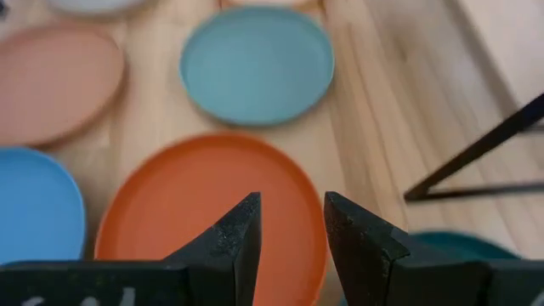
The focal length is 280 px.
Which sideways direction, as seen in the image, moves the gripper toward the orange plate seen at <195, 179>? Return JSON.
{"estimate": "left"}
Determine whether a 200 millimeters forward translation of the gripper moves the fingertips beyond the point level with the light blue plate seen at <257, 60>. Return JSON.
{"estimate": false}
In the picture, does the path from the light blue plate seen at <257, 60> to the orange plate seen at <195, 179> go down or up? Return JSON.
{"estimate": "down"}
